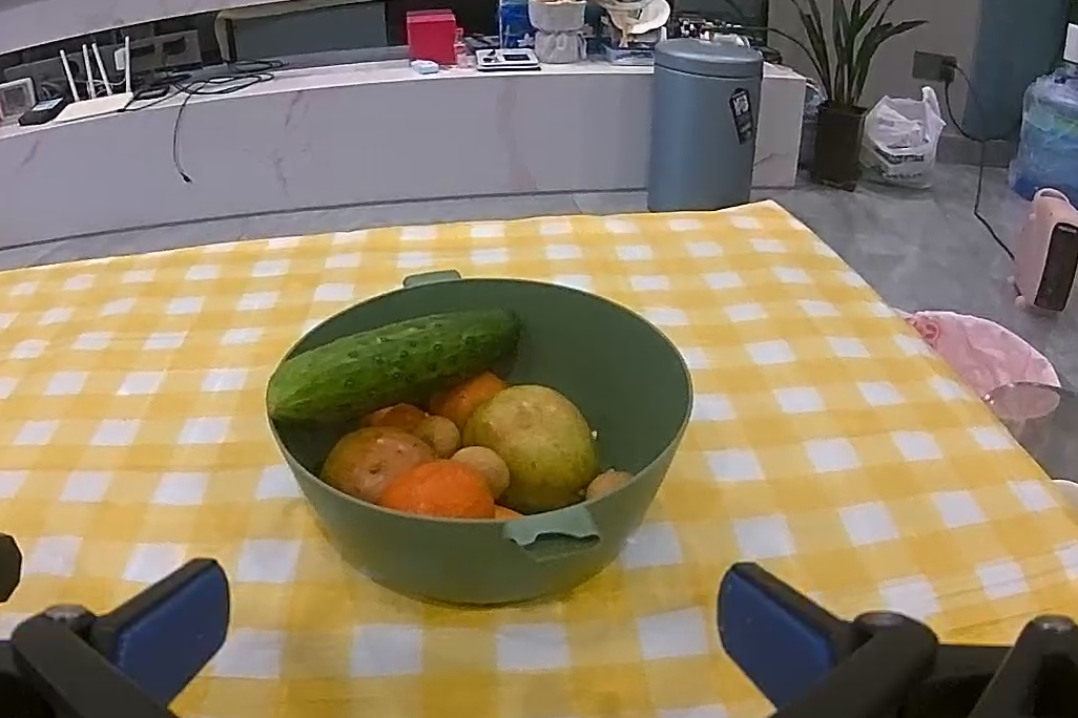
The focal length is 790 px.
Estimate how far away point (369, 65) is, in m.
1.877
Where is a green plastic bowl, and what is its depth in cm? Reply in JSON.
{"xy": [583, 344], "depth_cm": 43.0}
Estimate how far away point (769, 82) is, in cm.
177.2
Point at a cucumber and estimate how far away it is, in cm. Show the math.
Location: (361, 373)
Edge pixels: (381, 326), (404, 400)
Size in the image = sqrt((404 - 381)**2 + (400 - 326)**2) = 77 px
Actual size ~ 3.7 cm
Depth = focal length * actual size / size in the image = 790 * 3.7 / 77 = 38.0 cm
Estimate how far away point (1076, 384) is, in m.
1.163
